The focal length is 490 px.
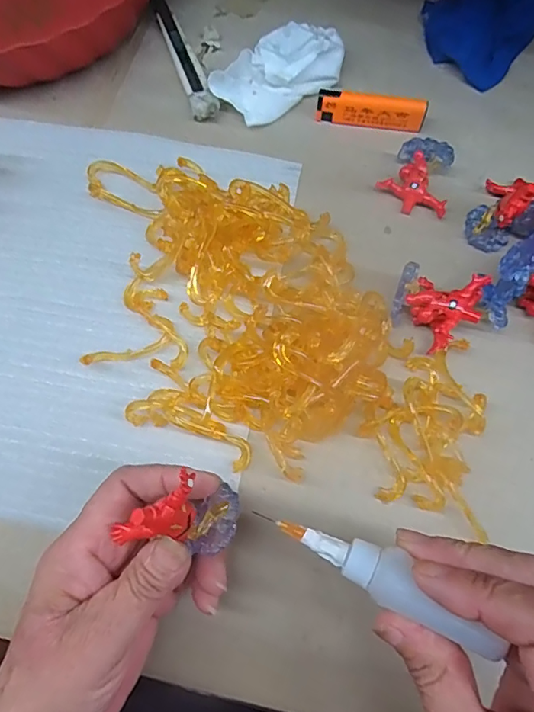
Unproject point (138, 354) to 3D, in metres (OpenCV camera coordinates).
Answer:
(-0.080, -0.001, 0.306)

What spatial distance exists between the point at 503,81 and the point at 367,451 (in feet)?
1.060

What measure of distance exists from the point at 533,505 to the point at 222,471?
177 mm

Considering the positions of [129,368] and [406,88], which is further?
[406,88]

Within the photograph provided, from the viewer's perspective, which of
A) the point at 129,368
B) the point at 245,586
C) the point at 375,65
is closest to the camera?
the point at 245,586

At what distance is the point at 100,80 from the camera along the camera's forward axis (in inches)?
15.50

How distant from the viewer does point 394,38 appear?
40.9cm

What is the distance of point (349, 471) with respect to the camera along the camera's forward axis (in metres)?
0.287

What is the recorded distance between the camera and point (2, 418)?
0.966 feet

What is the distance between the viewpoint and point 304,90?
38.6 cm

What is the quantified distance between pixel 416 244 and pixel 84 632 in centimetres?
29.4

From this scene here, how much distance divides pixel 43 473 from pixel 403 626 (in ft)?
0.683

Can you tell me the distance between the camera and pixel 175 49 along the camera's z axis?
0.393 metres

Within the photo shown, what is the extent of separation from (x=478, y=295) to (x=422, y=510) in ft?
0.444

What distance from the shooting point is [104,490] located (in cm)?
22.7

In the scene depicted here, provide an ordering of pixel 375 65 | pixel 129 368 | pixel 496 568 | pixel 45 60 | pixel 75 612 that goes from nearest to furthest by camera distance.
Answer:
pixel 496 568, pixel 75 612, pixel 129 368, pixel 45 60, pixel 375 65

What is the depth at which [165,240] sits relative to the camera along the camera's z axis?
1.070 ft

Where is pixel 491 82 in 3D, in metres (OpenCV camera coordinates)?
(0.178, -0.217, 0.390)

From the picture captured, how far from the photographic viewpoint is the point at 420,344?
1.026ft

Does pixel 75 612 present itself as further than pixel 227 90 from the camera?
No

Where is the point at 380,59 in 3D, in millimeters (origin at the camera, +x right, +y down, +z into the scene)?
(93, -245, 405)

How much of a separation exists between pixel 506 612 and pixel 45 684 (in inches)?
6.76

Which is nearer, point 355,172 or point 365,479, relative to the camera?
point 365,479
